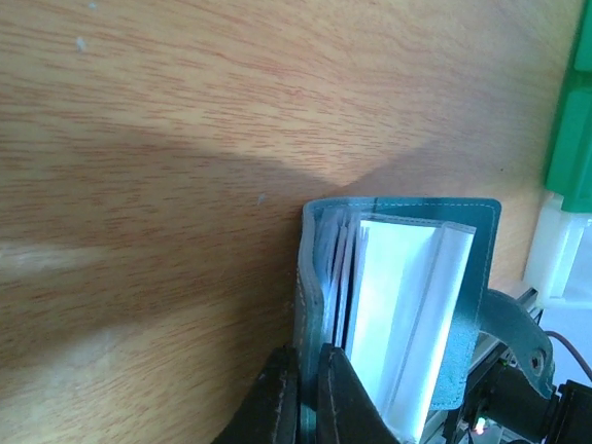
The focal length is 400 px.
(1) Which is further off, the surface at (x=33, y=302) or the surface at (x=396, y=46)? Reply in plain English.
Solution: Of the surface at (x=33, y=302) and the surface at (x=396, y=46), the one with the larger depth is the surface at (x=396, y=46).
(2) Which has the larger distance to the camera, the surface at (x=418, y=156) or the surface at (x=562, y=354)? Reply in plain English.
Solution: Between the surface at (x=418, y=156) and the surface at (x=562, y=354), the greater distance from the camera belongs to the surface at (x=562, y=354).
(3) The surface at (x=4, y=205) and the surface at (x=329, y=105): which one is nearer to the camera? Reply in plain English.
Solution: For the surface at (x=4, y=205) versus the surface at (x=329, y=105), closer to the camera is the surface at (x=4, y=205).
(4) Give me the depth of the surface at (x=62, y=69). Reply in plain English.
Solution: Relative to the camera, the surface at (x=62, y=69) sits at a depth of 7.6 centimetres.
